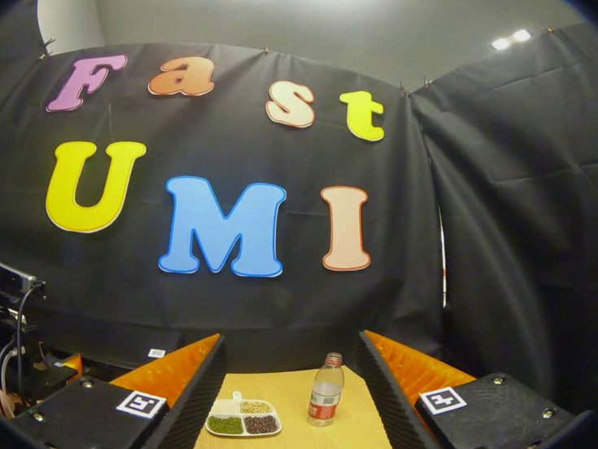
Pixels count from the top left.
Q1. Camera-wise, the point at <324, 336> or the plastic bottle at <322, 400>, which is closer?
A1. The plastic bottle at <322, 400>.

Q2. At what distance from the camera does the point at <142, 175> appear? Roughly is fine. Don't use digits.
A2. Sixty-two centimetres.

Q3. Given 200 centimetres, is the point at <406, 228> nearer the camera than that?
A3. Yes.

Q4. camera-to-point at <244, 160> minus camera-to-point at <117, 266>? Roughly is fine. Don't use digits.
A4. Seventeen centimetres.

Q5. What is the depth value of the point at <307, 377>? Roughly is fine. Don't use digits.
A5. Sixty-four centimetres.

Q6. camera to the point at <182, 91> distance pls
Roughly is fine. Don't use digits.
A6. Seventy centimetres.

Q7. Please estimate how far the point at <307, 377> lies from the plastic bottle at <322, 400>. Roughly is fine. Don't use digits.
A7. Twenty-seven centimetres.

